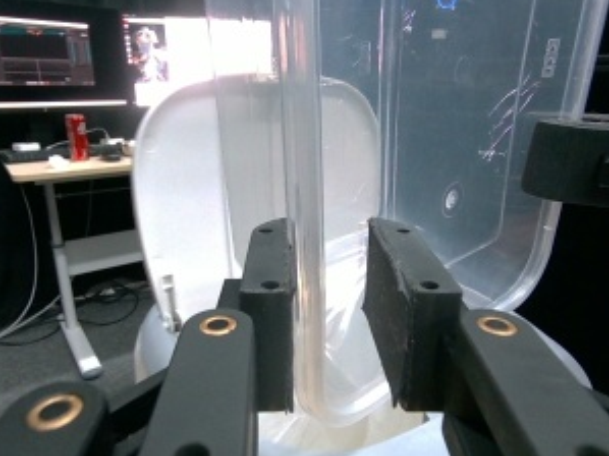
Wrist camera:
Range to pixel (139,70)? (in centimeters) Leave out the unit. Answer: 171.1
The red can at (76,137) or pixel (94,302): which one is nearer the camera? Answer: red can at (76,137)
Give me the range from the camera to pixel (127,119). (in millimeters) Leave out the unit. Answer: 1819
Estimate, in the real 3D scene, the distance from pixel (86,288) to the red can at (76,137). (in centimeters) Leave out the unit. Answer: 90.7
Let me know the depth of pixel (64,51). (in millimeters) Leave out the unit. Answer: 1539
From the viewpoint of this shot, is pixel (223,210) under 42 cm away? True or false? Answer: true
